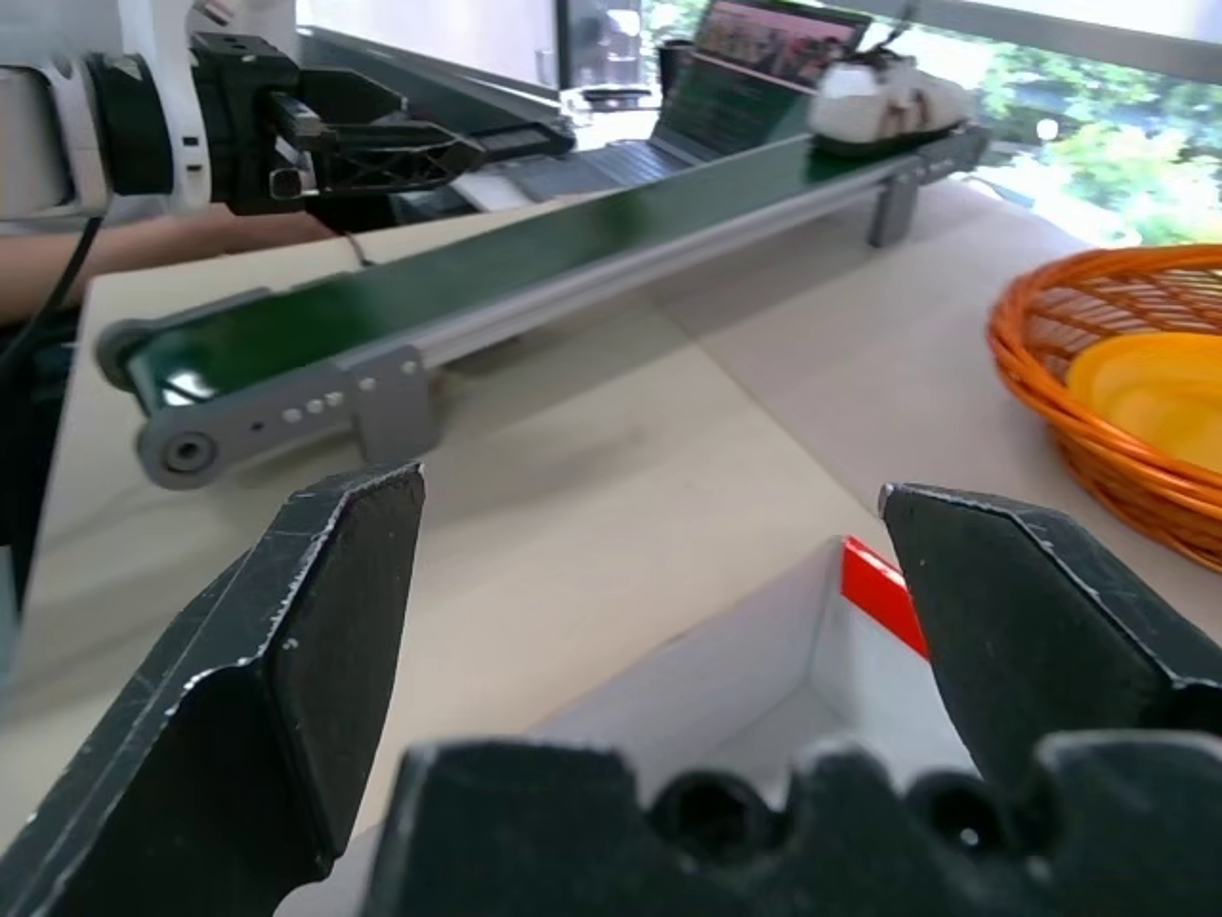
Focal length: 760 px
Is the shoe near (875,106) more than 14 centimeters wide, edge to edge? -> Nope.
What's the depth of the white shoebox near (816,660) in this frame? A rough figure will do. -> About 29 centimeters.
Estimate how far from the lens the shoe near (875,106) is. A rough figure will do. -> About 56 centimeters.
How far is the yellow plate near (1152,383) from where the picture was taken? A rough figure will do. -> About 41 centimeters.
